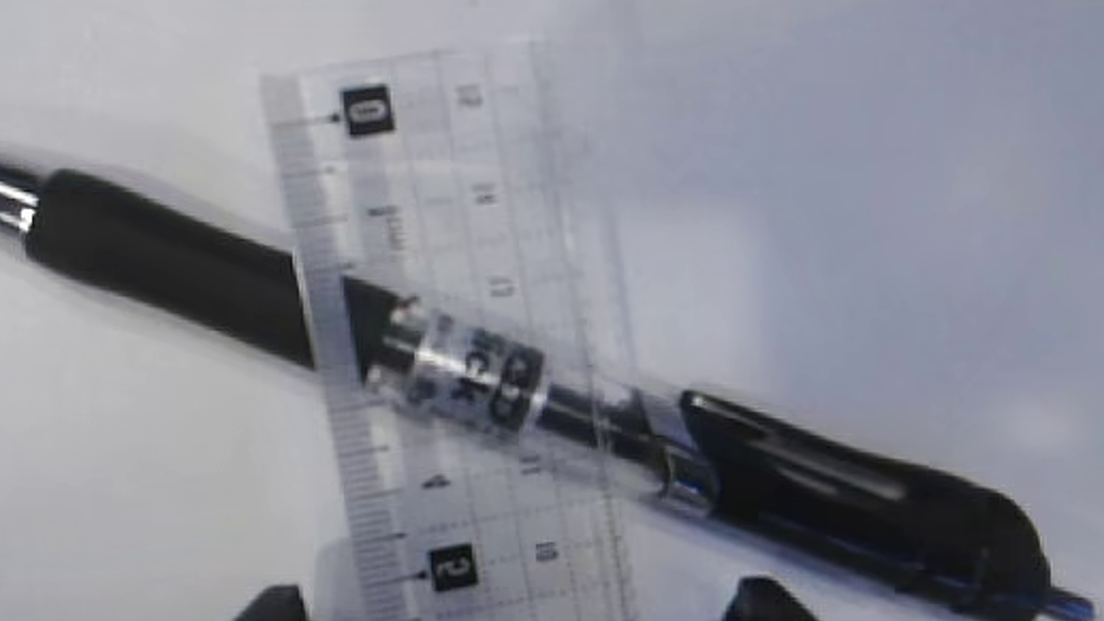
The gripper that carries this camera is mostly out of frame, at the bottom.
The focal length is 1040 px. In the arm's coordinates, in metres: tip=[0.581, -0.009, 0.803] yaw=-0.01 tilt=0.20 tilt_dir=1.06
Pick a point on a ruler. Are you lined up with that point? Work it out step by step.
Ruler: at (417, 161)
Going straight down, the gripper lands at: (507, 586)
Gap right in the image ~ -0.009 m
Gap up in the image ~ 0.050 m
Image right, in the arm's axes = (cos(yaw), sin(yaw)) = (cos(-0.01), sin(-0.01)) = (1.000, -0.010)
Image up, in the arm's axes = (-sin(yaw), cos(yaw)) = (0.010, 1.000)
Move = gap right * image right + gap up * image up = -0.009 * (1.000, -0.010) + 0.050 * (0.010, 1.000) = (-0.008, 0.050) m
Target = tip + move = (0.581, -0.009) + (-0.008, 0.050) = (0.573, 0.041) m
Length of the move = sqrt((-0.008)**2 + 0.050**2) = 0.051 m
Lined up (within 0.02 m)? 0.051 >= 0.02, so no
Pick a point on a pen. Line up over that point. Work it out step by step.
Pen: at (929, 534)
Going straight down, the gripper lands at: (507, 586)
Gap right in the image ~ 0.051 m
Gap up in the image ~ 0.007 m
Image right, in the arm's axes = (cos(yaw), sin(yaw)) = (cos(-0.01), sin(-0.01)) = (1.000, -0.010)
Image up, in the arm's axes = (-sin(yaw), cos(yaw)) = (0.010, 1.000)
Move = gap right * image right + gap up * image up = 0.051 * (1.000, -0.010) + 0.007 * (0.010, 1.000) = (0.051, 0.006) m
Target = tip + move = (0.581, -0.009) + (0.051, 0.006) = (0.632, -0.003) m
Length of the move = sqrt(0.051**2 + 0.006**2) = 0.051 m
Lined up before the move (within 0.02 m)? 0.051 >= 0.02, so no
